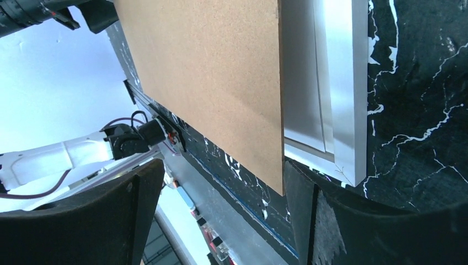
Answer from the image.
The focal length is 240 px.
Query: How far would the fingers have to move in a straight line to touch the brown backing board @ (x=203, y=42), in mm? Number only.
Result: 104
